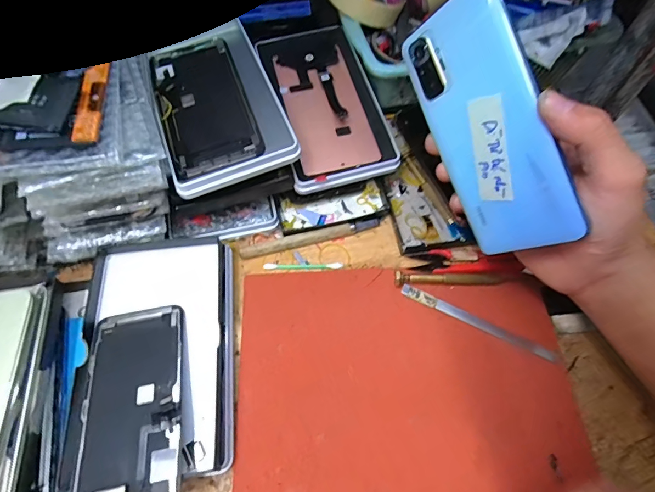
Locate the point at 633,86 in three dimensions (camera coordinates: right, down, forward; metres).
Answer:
(0.261, -0.136, 0.335)

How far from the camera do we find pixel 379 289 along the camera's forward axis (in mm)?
341

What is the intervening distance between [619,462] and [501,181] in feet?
0.720

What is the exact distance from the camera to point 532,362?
12.12 inches

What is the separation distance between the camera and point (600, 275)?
24.5 centimetres

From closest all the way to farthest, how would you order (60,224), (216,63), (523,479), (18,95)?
1. (18,95)
2. (523,479)
3. (60,224)
4. (216,63)

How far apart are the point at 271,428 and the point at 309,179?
0.202 m

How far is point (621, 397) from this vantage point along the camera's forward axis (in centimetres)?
29.9

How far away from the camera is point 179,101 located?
0.339 m

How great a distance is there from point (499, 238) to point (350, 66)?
23.6 centimetres

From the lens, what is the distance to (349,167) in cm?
35.1

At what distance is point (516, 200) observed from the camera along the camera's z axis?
250mm

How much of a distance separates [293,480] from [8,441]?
0.191 metres

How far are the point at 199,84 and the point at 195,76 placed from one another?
0.012 metres

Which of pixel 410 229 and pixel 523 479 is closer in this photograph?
pixel 523 479

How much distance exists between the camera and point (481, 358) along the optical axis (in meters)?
0.309

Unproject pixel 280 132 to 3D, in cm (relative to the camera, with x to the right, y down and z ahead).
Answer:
(-3.8, -9.0, 31.3)

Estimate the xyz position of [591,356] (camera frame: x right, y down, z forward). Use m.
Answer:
(0.211, 0.088, 0.315)

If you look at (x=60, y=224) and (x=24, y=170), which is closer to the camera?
(x=24, y=170)

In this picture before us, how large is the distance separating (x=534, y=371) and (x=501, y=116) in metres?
0.196

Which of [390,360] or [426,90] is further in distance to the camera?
[390,360]

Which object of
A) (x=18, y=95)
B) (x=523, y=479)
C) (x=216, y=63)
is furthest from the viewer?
(x=216, y=63)

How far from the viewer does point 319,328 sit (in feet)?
1.070
